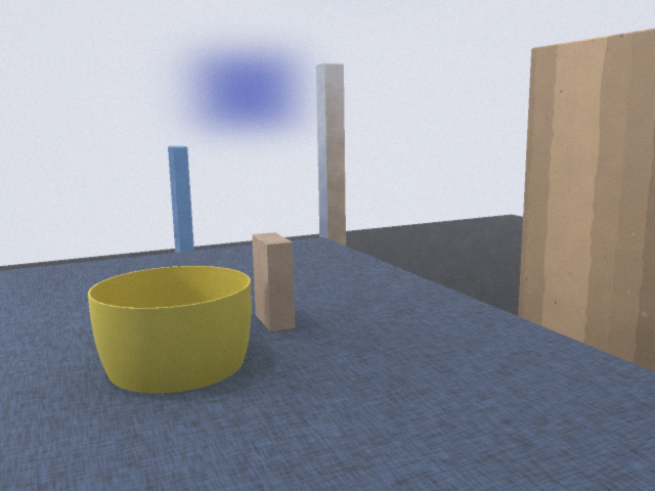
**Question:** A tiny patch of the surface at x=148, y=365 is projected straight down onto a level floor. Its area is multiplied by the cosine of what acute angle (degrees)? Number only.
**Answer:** 81

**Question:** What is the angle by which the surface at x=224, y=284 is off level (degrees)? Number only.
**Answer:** 89

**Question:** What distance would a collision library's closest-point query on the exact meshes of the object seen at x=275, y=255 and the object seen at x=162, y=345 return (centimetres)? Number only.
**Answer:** 5.7

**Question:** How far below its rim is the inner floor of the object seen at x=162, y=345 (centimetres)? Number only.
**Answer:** 9.9

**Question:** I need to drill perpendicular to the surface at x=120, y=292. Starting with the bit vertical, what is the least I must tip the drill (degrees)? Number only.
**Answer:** 89

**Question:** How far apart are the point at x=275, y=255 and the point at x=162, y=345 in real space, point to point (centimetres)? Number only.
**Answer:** 23.7

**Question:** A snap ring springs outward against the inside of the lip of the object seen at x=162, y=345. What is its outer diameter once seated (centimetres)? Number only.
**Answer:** 18.5

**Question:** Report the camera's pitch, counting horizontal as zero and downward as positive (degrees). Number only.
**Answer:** 12

